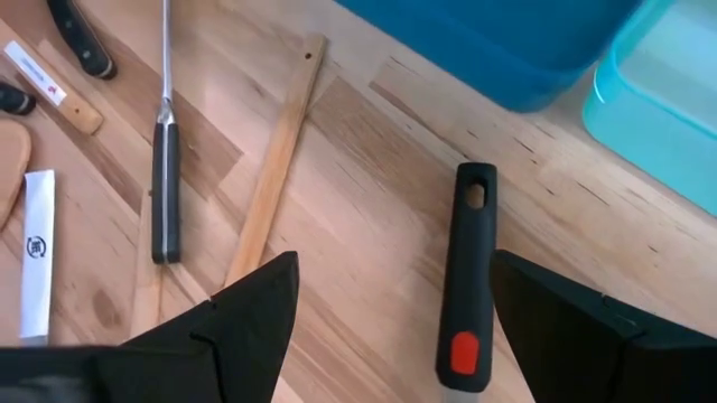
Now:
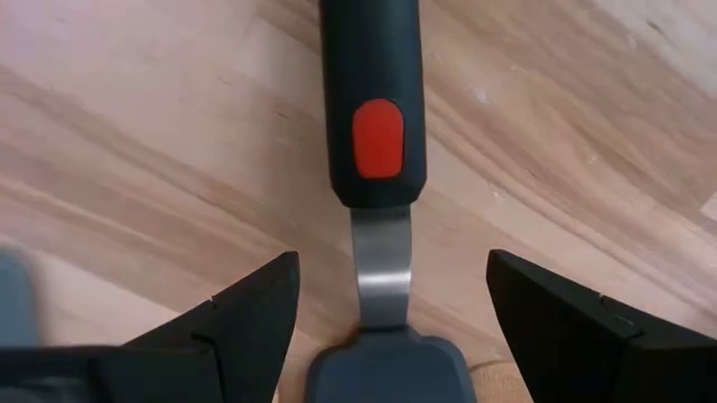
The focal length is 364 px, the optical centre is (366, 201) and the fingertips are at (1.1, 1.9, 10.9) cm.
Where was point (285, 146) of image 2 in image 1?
[412, 337]
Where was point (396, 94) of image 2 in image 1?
[477, 331]
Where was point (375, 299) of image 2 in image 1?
out of view
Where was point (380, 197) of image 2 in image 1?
[461, 384]
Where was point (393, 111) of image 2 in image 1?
[475, 340]
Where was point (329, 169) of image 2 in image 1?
[436, 360]
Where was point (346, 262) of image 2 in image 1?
out of view
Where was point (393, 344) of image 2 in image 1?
out of view
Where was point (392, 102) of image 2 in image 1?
[475, 335]
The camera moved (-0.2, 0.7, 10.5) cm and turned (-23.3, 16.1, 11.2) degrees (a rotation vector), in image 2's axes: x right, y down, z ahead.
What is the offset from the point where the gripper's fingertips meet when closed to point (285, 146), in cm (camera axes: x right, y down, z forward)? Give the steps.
Same point in image 1: (412, 337)
Lens distortion: small, but the parallax is too slight for a reliable depth
Estimated depth ≈ 12.2 cm
Right of the camera = (x - centre x) * depth / focal length = (285 - 366) * 12.2 / 364 = -2.7 cm
Down from the camera = (y - centre y) * depth / focal length = (146 - 201) * 12.2 / 364 = -1.8 cm
Offset = (right, down, depth) - fingertips = (-2.7, -1.8, 12.2) - (1.1, 1.9, 10.9) = (-3.8, -3.7, 1.3) cm
Between the fingers? no
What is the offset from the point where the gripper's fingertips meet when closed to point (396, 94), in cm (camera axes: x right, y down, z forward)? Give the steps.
Same point in image 1: (477, 331)
Lens distortion: small
With the camera's turn undone = (477, 331) rotated by (23.3, -16.1, -11.2) degrees = (375, 164)
Parallax in y = 164 - 94 = 70 px
Pixels from centre = 164 - 201 = -37 px
Depth = (focal length * move down - pixels from centre * move ahead) / parallax = (364 * 0.7 - (-37) * 10.5) / 70 = (254.8 - (-388.5)) / 70 = 643.3 / 70 = 9.2 cm
Right of the camera = (x - centre x) * depth / focal length = (396 - 366) * 9.2 / 364 = 0.8 cm
Down from the camera = (y - centre y) * depth / focal length = (94 - 201) * 9.2 / 364 = -2.7 cm
Offset = (right, down, depth) - fingertips = (0.8, -2.7, 9.2) - (1.1, 1.9, 10.9) = (-0.3, -4.6, -1.7) cm
Between the fingers? no
